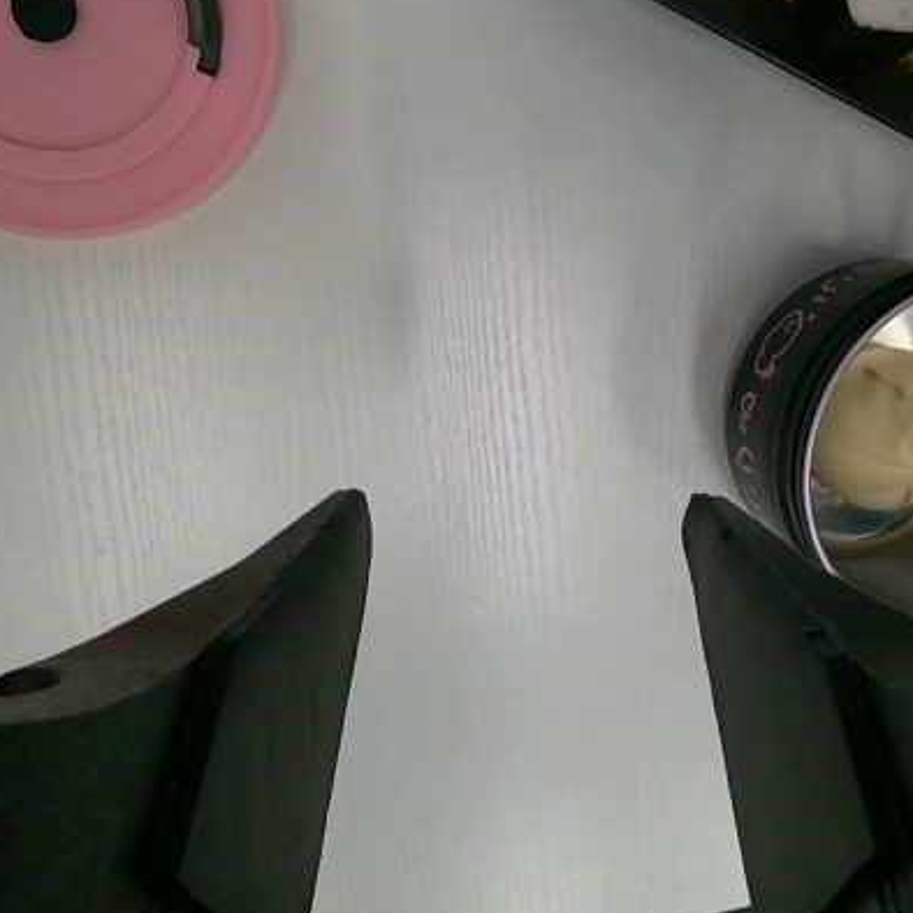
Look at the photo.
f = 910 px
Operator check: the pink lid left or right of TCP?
Left.
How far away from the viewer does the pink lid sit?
Roughly 241 millimeters.
